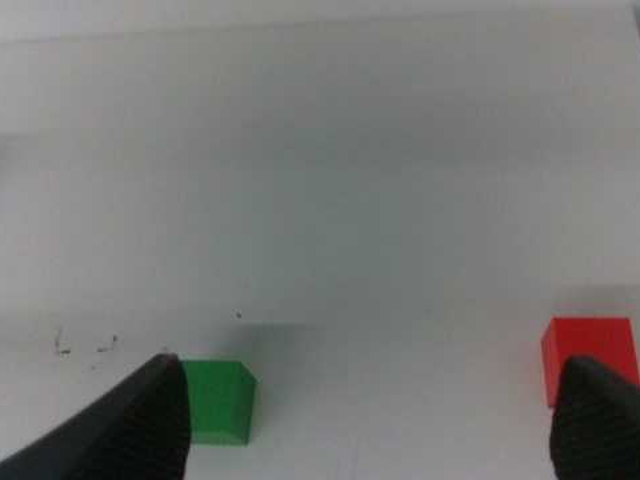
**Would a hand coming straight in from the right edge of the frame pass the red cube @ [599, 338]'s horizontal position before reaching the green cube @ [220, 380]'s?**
yes

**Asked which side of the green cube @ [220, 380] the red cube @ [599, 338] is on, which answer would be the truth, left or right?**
right

